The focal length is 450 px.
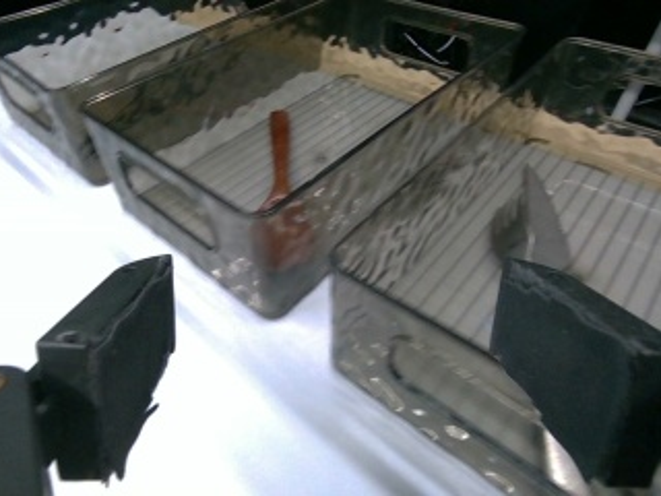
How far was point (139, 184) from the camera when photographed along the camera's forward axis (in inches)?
10.16

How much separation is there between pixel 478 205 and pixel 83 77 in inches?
14.75

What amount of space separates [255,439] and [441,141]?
8.32 inches

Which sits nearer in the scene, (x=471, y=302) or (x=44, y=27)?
(x=471, y=302)

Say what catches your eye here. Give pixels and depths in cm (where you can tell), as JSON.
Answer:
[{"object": "knife", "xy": [542, 220], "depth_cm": 29.0}, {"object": "brown wooden spoon", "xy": [279, 187]}]

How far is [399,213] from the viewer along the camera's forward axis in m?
0.208

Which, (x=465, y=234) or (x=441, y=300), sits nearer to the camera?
(x=441, y=300)

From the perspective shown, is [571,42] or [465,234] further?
[571,42]

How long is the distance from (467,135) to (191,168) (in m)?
0.197

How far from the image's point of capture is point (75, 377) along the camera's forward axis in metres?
0.059

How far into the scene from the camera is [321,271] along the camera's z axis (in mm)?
249

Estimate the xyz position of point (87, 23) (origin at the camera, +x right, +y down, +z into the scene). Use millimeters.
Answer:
(-224, -207, 393)

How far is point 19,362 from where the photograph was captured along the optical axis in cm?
21.6

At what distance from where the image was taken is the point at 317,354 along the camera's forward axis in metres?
0.223

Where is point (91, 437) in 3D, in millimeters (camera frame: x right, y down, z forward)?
(-34, 27, 61)

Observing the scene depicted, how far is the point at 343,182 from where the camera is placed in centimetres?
22.0

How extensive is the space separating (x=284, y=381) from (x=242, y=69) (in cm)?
23.5

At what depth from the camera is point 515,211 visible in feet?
0.980
